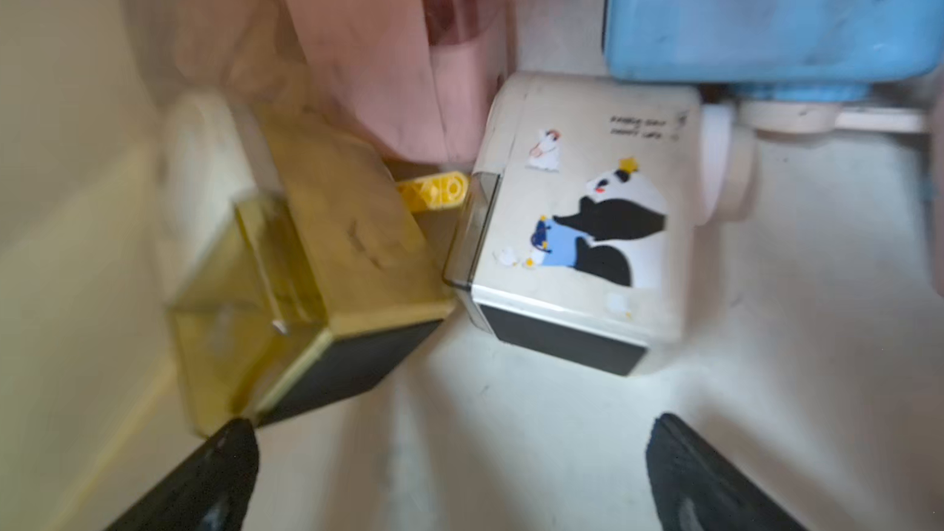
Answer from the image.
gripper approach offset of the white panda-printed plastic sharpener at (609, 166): 5.0 cm
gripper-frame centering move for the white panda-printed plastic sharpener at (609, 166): right 4.4 cm, up 4.5 cm
